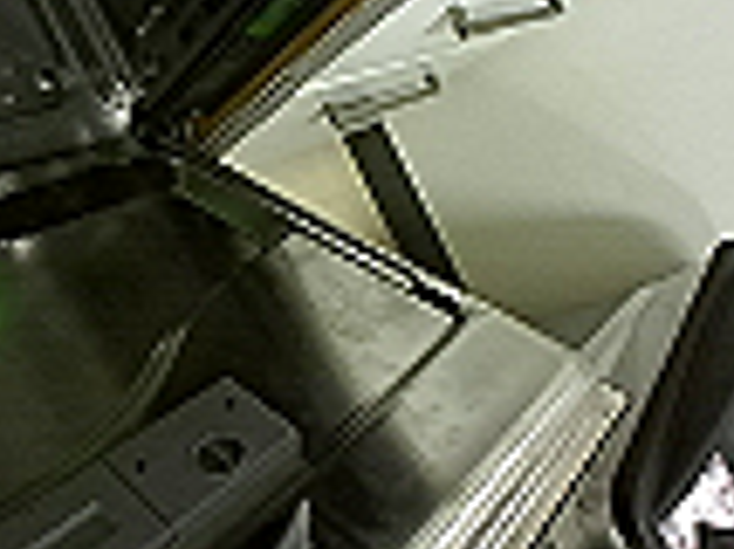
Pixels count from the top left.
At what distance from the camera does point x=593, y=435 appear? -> 18.8 in
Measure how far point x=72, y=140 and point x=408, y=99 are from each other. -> 17.6 in
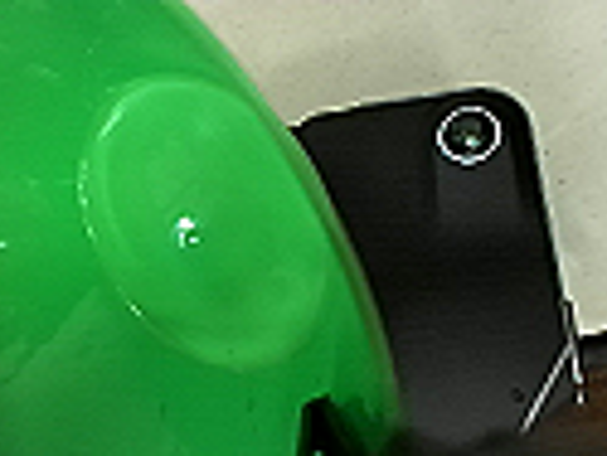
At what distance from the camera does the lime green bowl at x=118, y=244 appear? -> 7.3 in
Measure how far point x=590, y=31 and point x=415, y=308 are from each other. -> 21.4 in
